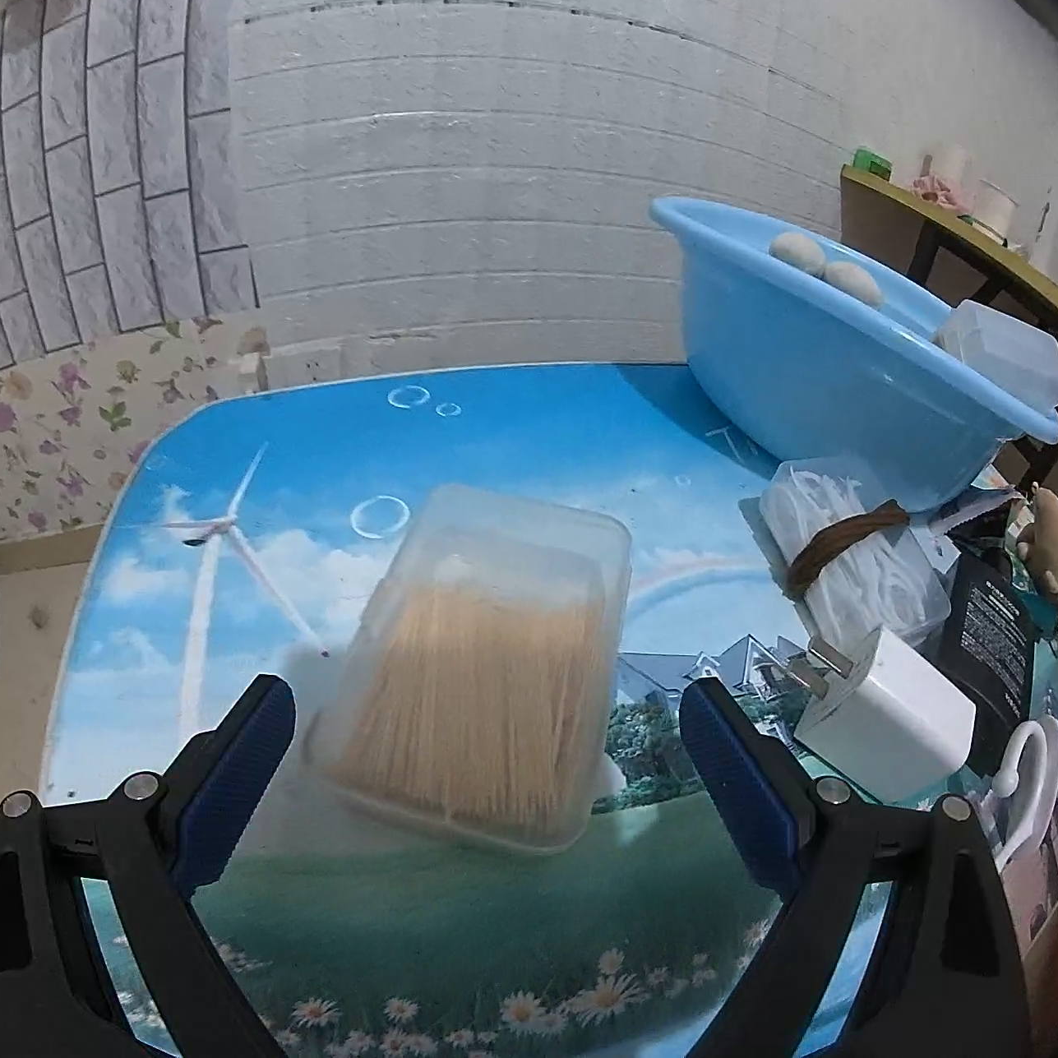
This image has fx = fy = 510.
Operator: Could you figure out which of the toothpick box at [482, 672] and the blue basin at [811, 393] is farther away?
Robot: blue basin
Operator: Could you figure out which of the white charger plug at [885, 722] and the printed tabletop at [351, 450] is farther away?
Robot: printed tabletop
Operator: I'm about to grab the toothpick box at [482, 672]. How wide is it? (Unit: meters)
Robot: 0.077
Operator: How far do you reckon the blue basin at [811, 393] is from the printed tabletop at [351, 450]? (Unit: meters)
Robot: 0.190
